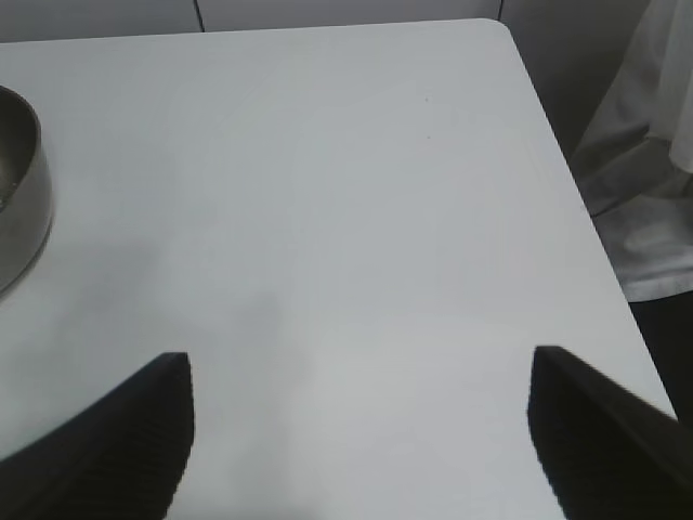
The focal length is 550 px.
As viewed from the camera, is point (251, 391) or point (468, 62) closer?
point (251, 391)

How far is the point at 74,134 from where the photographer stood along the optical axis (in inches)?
19.84

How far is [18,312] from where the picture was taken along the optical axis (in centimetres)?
38.1

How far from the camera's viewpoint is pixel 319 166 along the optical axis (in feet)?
1.612

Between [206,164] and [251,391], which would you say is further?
[206,164]

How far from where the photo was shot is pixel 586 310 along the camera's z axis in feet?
1.314

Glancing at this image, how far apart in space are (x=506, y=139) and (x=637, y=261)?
0.209m

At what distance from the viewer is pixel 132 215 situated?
1.457ft

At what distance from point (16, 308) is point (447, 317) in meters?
0.297

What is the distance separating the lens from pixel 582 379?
101mm

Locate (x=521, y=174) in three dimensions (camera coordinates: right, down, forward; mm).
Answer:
(151, -64, 491)

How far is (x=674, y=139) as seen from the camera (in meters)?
0.517

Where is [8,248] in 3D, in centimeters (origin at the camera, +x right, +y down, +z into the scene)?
(-22.6, 0.0, 37.1)

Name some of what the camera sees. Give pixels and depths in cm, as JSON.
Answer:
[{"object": "container", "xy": [21, 206], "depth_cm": 37.5}]

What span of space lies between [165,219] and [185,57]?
235mm

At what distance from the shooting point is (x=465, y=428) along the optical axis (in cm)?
34.1

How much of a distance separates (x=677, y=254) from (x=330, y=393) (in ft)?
1.353

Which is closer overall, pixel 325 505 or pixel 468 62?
pixel 325 505
